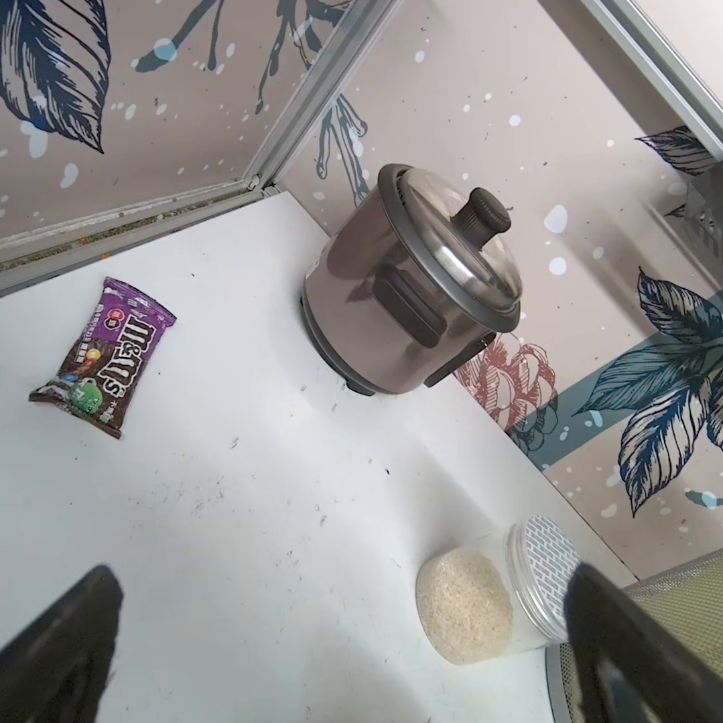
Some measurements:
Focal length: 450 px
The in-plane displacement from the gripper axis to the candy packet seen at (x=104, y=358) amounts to 16.8cm to the left and 7.7cm down.
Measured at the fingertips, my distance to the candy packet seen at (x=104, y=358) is 28.7cm.
